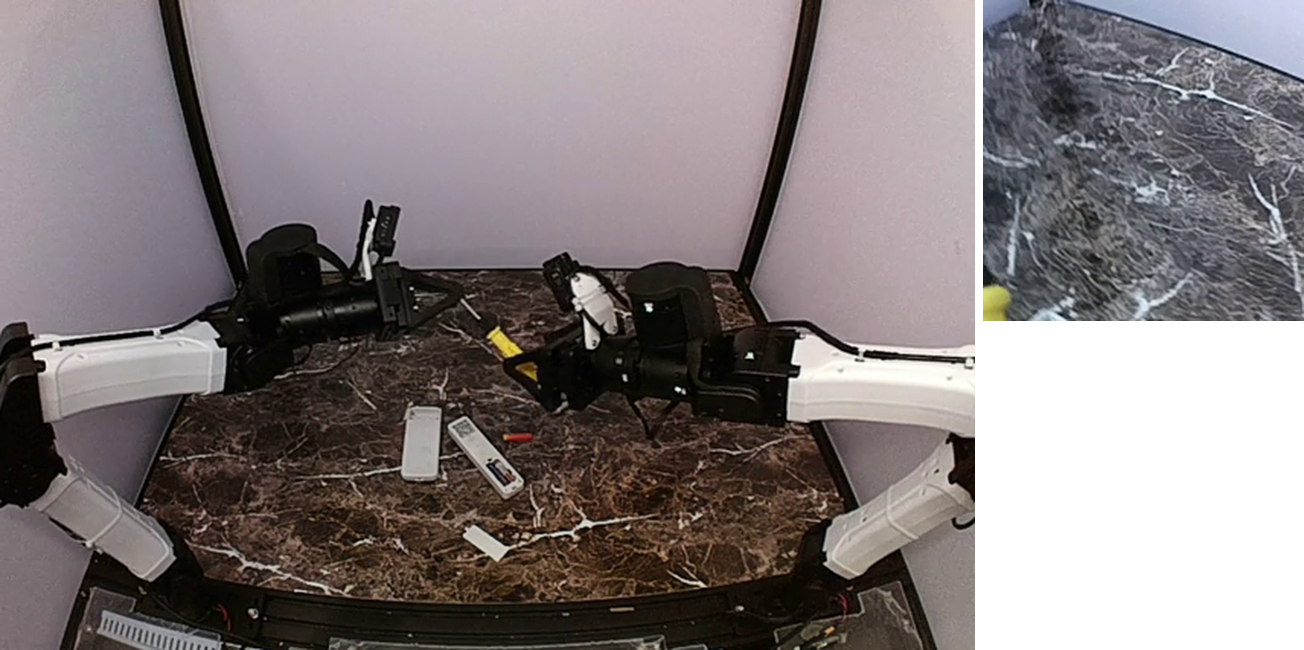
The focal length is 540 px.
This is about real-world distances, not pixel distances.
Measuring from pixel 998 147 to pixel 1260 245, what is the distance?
0.914ft

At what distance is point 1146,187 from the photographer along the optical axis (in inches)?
19.12

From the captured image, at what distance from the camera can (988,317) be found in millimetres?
96

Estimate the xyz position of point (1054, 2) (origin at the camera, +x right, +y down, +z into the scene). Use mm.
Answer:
(-127, -242, 796)

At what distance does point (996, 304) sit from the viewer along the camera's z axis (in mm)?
97

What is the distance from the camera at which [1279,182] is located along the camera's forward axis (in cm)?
48.4

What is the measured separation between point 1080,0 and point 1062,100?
0.968 feet

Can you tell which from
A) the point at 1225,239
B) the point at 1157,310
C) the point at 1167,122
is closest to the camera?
the point at 1157,310

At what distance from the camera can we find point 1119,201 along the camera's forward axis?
47.5 cm

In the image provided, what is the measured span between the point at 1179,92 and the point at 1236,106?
65mm

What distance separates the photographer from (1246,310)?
38.6cm

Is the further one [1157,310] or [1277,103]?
[1277,103]

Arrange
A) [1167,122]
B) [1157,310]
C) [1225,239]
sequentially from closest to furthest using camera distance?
1. [1157,310]
2. [1225,239]
3. [1167,122]

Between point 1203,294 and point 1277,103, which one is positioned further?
point 1277,103

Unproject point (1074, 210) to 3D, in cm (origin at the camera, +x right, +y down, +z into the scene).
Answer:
(-6.1, 4.4, 46.9)

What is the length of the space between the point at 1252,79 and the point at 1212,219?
0.217 m

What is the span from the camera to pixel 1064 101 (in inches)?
23.33

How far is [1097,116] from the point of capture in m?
0.570

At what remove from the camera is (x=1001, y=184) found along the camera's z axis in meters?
0.499

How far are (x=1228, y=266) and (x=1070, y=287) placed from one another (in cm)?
12.5

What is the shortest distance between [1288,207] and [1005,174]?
0.265 metres

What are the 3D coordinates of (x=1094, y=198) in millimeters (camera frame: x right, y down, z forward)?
(-43, 34, 478)
